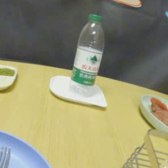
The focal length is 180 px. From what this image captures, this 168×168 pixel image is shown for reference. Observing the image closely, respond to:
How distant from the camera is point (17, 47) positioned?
682 mm

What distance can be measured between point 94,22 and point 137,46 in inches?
13.58

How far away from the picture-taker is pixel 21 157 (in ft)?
0.696

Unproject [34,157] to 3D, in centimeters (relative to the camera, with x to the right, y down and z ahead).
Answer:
(-5.9, 10.6, 21.1)

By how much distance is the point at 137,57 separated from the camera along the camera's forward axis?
732 mm

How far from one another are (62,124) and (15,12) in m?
0.530

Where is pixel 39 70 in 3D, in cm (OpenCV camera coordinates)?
(-14.3, -5.3, 59.6)

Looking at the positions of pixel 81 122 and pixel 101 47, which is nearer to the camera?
pixel 81 122

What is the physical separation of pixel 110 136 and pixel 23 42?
20.52 inches

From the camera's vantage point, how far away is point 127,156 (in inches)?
11.94

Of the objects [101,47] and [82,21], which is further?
[82,21]

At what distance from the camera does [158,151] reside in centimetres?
34.8

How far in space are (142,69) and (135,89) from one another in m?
0.136

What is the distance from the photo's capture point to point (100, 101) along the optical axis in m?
0.460

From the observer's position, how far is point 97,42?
435 millimetres

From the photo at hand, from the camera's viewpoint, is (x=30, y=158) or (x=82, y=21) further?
(x=82, y=21)

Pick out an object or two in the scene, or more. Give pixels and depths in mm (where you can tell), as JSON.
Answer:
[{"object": "white coaster", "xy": [60, 88], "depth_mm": 479}, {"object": "water bottle", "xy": [88, 55]}]

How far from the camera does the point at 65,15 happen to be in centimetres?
65.2
